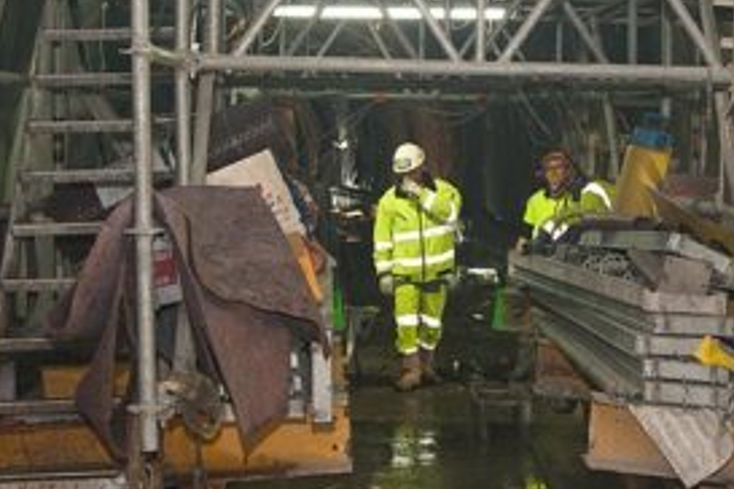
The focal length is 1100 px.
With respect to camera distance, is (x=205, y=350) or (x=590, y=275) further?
(x=590, y=275)

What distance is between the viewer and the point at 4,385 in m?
6.23

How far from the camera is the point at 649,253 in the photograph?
20.2ft

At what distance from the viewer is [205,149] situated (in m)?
6.30

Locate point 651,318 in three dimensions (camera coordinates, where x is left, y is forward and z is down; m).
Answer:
(-1.42, 5.40, 0.37)

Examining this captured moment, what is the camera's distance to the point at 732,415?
17.7 feet

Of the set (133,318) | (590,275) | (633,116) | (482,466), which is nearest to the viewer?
(133,318)

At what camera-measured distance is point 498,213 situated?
20.2 meters

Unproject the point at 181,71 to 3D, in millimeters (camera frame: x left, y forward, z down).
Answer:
(926, 5758, -887)

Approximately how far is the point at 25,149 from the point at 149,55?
1.77 metres

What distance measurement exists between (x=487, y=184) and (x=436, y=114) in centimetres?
329

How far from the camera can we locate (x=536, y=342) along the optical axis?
901cm

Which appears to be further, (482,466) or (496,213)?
(496,213)

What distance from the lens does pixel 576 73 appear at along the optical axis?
19.2 feet

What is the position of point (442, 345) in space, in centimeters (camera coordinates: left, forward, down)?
(-88, 1269, 114)

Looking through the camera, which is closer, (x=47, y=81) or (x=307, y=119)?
(x=47, y=81)

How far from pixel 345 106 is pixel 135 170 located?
10.1 m

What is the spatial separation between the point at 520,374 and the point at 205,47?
16.5ft

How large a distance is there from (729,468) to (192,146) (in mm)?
3310

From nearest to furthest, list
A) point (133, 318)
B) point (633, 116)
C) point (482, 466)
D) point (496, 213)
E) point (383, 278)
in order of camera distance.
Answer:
point (133, 318)
point (482, 466)
point (383, 278)
point (633, 116)
point (496, 213)

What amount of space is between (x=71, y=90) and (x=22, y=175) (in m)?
1.13

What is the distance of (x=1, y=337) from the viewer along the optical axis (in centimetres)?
624

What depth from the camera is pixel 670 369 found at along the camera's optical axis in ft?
17.5
